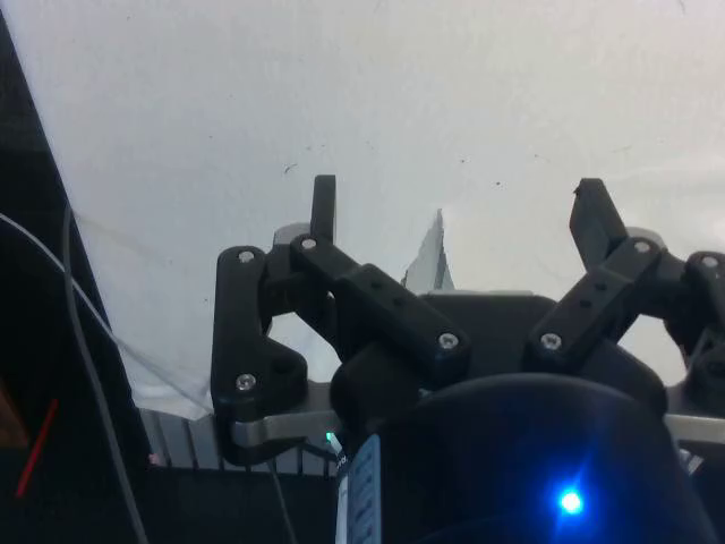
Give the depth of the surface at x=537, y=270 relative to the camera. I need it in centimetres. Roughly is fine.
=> approximately 74cm
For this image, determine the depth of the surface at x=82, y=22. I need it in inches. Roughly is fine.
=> approximately 22in
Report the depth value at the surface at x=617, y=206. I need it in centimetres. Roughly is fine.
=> approximately 67cm
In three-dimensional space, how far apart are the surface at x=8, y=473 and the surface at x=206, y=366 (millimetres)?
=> approximately 986mm
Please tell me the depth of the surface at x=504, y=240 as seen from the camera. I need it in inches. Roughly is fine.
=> approximately 28in
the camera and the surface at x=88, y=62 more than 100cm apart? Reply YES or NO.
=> NO
